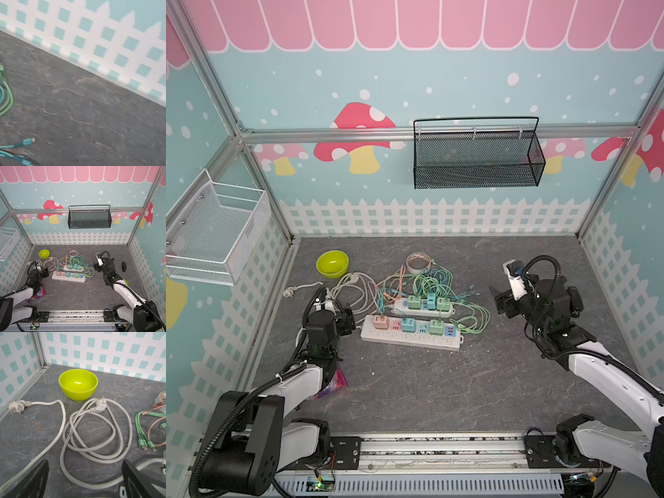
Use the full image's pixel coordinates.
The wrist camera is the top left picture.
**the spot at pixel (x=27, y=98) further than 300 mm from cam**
yes

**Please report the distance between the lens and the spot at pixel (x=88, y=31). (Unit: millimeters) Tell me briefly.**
Its depth is about 510 mm.

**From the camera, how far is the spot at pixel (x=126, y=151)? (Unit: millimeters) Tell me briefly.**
Maybe 384 mm.

